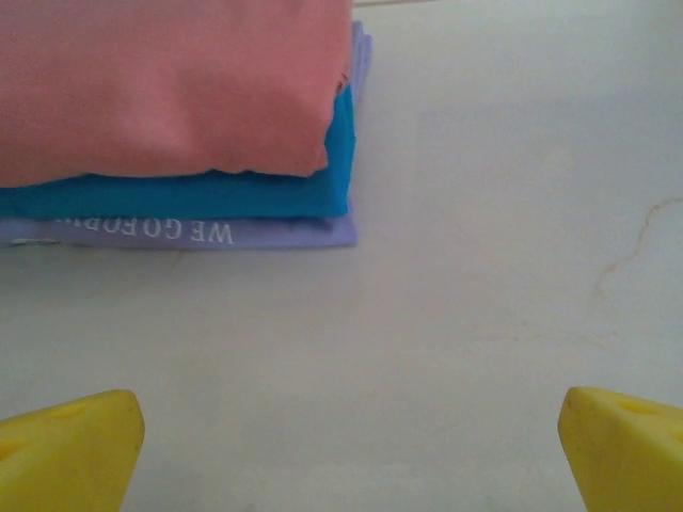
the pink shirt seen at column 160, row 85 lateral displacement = Left: 6.6 cm.
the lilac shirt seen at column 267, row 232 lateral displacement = Left: 3.5 cm.
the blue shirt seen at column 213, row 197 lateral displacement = Left: 5.5 cm.
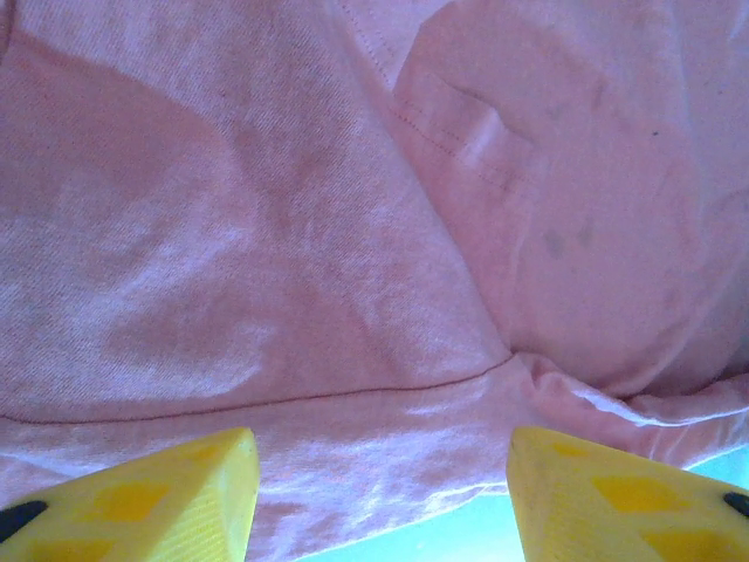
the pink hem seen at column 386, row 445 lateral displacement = Right: 0.3 cm.
